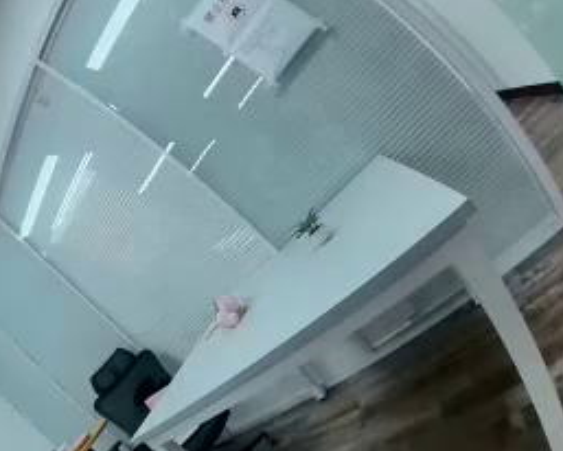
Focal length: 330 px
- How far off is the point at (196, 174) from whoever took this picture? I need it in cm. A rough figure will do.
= 169
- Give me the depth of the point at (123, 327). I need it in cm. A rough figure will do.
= 196
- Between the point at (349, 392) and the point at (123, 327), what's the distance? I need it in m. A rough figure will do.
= 1.46
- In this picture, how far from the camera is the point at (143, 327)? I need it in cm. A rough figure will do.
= 194
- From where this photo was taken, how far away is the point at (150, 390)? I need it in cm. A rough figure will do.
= 166
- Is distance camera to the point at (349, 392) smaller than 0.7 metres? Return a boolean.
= false
